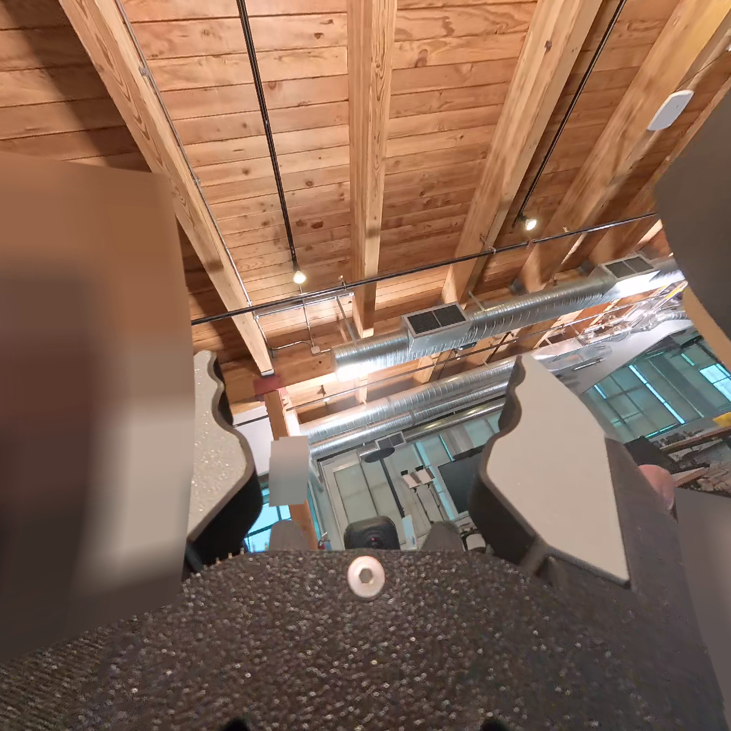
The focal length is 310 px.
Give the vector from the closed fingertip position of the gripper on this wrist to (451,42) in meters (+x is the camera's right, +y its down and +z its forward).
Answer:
(0.538, -2.005, 1.769)

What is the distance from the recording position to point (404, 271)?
2.74 metres

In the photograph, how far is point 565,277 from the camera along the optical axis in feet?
15.21

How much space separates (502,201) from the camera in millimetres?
2662

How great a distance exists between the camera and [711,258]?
0.43 meters

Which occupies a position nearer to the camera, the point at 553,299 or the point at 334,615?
the point at 334,615

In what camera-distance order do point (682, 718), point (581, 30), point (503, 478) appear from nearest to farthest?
point (682, 718) < point (503, 478) < point (581, 30)

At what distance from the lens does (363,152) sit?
2.02 meters

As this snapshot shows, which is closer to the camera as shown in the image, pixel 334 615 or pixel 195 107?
pixel 334 615

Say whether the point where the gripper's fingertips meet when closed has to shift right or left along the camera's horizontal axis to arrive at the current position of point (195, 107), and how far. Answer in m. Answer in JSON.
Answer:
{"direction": "left", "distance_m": 0.973}

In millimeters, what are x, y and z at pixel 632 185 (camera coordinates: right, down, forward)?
(3098, -2085, 3563)

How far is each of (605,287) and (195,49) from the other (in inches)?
174.63

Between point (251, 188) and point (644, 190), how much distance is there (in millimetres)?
4444

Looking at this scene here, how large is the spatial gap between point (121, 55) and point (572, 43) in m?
2.41

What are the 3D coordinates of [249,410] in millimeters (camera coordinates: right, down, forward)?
(-1665, 651, 4390)

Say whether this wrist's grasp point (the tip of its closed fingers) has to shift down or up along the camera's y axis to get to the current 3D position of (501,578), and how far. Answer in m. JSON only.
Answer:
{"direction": "down", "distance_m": 0.044}

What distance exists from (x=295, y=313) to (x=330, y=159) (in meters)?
1.59

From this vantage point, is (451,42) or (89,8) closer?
(89,8)

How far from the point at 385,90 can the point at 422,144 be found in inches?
30.72

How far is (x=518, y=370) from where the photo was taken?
0.357ft

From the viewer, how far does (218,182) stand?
2109 mm

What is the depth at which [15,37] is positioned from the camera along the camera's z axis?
1.37 meters

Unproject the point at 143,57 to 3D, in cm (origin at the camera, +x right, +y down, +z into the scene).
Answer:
(-108.8, -151.0, 150.4)

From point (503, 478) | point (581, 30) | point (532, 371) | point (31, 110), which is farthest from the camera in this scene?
point (581, 30)

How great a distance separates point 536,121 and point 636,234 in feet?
9.41

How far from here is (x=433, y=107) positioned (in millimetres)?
2189

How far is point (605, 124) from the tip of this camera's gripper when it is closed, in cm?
408.0
